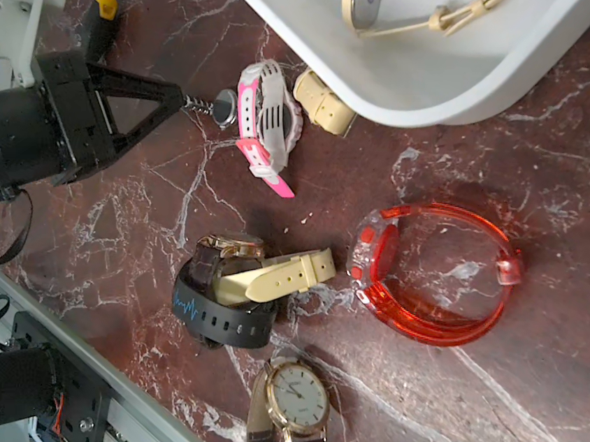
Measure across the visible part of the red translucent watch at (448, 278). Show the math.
True size ≈ 7.6 cm
Opposite edges: (361, 227), (503, 310)
Apparent size = √((503 − 361)² + (310 − 227)²) = 164 px
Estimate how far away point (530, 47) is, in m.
0.160
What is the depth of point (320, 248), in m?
0.290
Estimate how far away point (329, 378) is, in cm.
28.3
